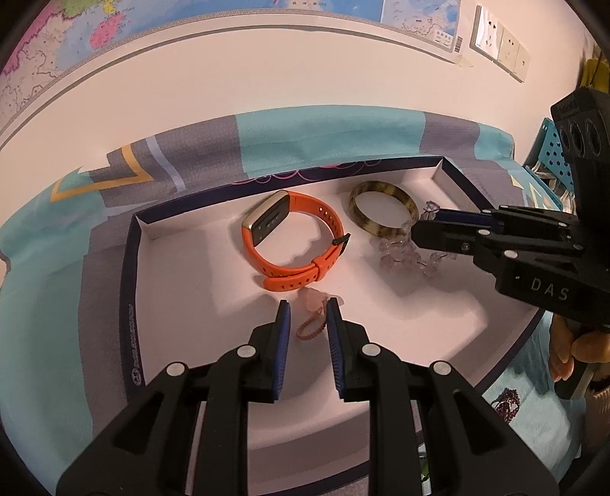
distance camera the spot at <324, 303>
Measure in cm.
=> 13.2cm
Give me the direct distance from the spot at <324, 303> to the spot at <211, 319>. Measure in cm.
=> 6.8cm
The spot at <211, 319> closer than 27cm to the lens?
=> yep
